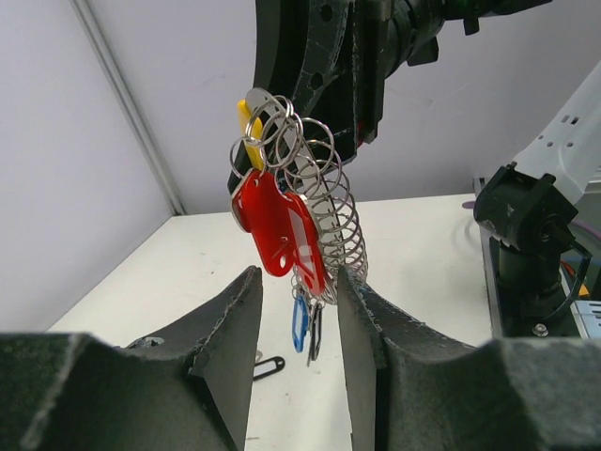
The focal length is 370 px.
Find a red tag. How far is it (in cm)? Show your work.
Position in the image: (278, 220)
Edges: (249, 173), (319, 294)
Apparent size = √((319 − 249)² + (294 − 173)²) = 140 px
Real size ≈ 6.0 cm
Depth = focal length × real size ÷ apparent size = 370 × 6.0 ÷ 140 = 15.9 cm
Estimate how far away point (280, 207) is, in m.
0.147
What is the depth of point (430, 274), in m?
0.511
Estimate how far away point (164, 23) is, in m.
0.728
